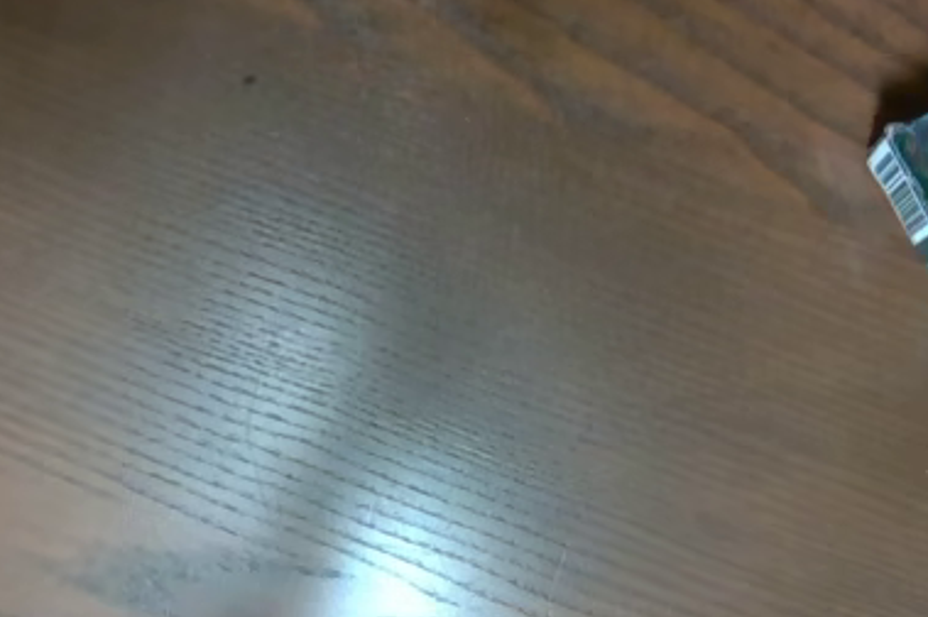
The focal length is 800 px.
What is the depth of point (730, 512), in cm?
29.4
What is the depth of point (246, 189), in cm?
25.5
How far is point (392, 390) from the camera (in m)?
0.28
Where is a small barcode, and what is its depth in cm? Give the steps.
Location: (885, 162)
Opposite edges: (877, 150), (925, 236)
Apparent size = √((925 - 877)² + (236 - 150)²) = 98 px
Actual size ≈ 2.9 cm
Distance = focal length · actual size / apparent size = 800 · 2.9 / 98 = 23.7 cm
